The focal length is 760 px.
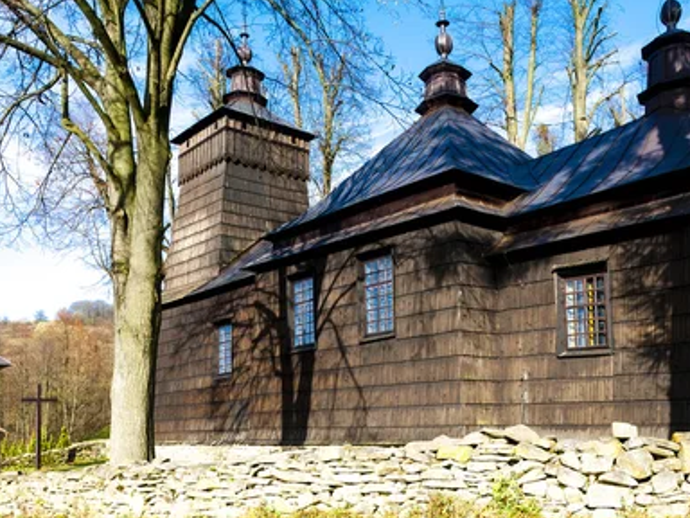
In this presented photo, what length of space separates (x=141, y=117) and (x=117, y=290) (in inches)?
89.7

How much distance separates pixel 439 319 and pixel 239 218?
9254 millimetres

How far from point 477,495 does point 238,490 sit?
2561mm

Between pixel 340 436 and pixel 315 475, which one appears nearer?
pixel 315 475

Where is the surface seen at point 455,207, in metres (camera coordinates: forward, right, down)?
(11.33, 1.65, -0.77)

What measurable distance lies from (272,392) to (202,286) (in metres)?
4.65

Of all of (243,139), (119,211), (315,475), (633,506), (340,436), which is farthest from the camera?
(243,139)

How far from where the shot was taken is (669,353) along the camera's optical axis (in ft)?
31.2

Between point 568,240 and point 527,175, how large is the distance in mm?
2833

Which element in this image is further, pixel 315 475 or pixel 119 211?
pixel 119 211

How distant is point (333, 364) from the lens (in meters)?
13.3

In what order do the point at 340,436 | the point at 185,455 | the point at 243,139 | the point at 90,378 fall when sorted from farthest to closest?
the point at 90,378 → the point at 243,139 → the point at 185,455 → the point at 340,436

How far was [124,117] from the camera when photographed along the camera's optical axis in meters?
10.4

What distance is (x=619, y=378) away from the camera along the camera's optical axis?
1003cm

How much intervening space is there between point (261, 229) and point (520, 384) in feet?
33.3

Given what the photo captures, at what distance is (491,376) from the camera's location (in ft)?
37.1

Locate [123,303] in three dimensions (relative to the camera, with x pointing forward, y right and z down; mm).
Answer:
(10003, -2826, 555)

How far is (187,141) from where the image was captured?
70.7ft

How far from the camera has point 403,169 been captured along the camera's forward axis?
13348 millimetres

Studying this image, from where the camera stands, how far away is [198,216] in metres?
20.3

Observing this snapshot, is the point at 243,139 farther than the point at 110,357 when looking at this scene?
No

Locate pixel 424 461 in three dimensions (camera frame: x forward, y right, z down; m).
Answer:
(7.35, 0.77, 1.92)

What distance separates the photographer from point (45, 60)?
9.94 metres
